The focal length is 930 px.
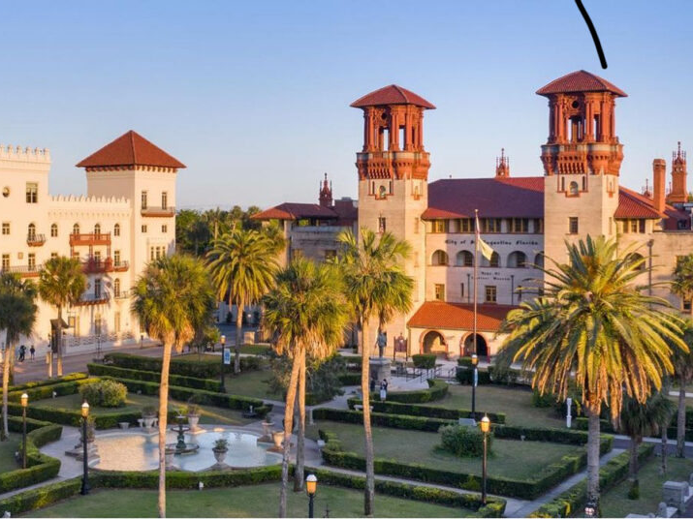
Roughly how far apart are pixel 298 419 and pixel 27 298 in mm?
23907

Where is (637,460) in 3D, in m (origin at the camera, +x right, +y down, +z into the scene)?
(13.23, 9.15, 41.64)

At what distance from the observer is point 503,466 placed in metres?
43.2

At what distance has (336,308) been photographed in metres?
36.4

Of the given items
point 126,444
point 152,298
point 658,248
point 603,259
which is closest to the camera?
point 603,259

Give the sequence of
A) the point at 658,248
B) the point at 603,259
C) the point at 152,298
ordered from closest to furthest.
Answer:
the point at 603,259
the point at 152,298
the point at 658,248

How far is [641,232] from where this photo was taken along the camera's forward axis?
72.1 m

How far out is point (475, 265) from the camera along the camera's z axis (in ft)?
214

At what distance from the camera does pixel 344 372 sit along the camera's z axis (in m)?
60.6

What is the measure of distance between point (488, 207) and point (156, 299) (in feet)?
153

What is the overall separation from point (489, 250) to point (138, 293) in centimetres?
3154

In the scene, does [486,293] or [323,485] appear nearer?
[323,485]

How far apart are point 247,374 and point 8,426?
2288 cm

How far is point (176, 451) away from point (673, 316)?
24.8 meters

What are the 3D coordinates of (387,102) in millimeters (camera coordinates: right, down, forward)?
(3476, -13423, 78799)

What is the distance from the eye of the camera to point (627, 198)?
243 ft

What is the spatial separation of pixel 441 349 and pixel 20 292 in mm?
34954

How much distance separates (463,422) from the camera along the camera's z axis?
158 ft

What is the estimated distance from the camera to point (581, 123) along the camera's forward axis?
73.1 m

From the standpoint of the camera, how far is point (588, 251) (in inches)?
1276

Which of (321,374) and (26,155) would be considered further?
(26,155)

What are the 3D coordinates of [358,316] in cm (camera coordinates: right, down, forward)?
(50, 241, 3929)

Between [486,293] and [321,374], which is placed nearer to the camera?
[321,374]
